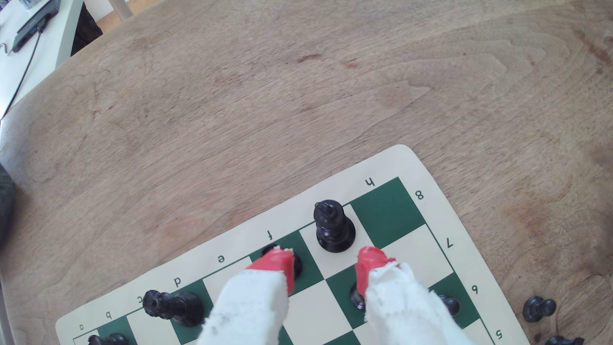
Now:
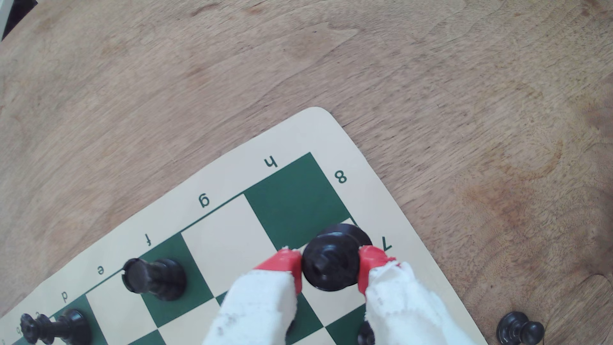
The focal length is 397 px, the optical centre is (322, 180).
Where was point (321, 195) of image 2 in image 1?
[406, 207]
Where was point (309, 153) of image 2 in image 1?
[397, 177]
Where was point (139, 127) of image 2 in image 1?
[260, 148]
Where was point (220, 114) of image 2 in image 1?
[329, 144]
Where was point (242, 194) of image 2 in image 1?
[349, 203]
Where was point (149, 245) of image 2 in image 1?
[271, 239]
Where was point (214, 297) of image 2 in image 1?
[324, 279]
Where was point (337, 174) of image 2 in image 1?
[417, 193]
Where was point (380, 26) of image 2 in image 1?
[446, 86]
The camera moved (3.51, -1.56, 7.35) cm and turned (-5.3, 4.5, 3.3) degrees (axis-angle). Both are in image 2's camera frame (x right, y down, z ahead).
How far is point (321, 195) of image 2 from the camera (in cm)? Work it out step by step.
In image 1: (406, 207)
Lens distortion: small
Without the rotation = (406, 207) rotated by (5.3, -4.5, -3.3) degrees = (374, 166)
Shift in x = 374 - 321 = 53 px
Pixels from centre = 374 - 322 = 52 px
Depth = (focal length * move right - pixels from centre * move ahead) / shift = (397 * 3.51 - 52 * 7.35) / 53 = (1393.47 - 382.2) / 53 = 1011.27 / 53 = 19.1 cm
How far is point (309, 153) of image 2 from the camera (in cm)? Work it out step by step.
In image 1: (397, 177)
Lens distortion: small
Without the rotation = (397, 177) rotated by (5.3, -4.5, -3.3) degrees = (364, 137)
Shift in x = 364 - 309 = 55 px
Pixels from centre = 364 - 322 = 42 px
Depth = (focal length * move right - pixels from centre * move ahead) / shift = (397 * 3.51 - 42 * 7.35) / 55 = (1393.47 - 308.7) / 55 = 1084.77 / 55 = 19.7 cm
